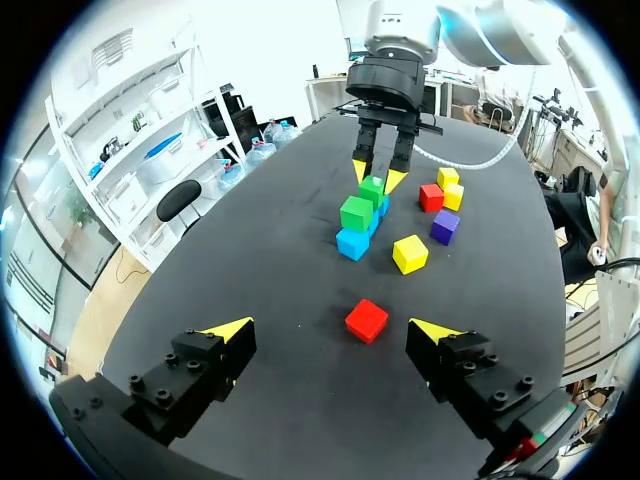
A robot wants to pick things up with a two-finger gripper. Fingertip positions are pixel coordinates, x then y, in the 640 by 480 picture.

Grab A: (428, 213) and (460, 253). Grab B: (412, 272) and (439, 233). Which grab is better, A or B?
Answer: A

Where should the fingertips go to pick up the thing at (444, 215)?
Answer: [[428, 223], [459, 241]]

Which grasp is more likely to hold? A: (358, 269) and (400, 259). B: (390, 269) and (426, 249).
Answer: B

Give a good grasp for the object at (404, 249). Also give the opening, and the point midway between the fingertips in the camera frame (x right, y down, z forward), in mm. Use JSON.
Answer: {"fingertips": [[392, 241], [424, 280]], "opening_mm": 67, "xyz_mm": [94, 18, 243]}

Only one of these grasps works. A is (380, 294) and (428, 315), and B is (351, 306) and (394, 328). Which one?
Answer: B

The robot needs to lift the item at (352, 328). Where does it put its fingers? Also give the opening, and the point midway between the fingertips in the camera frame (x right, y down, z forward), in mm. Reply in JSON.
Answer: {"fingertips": [[347, 311], [387, 340]], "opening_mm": 54, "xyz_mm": [38, 83, 202]}

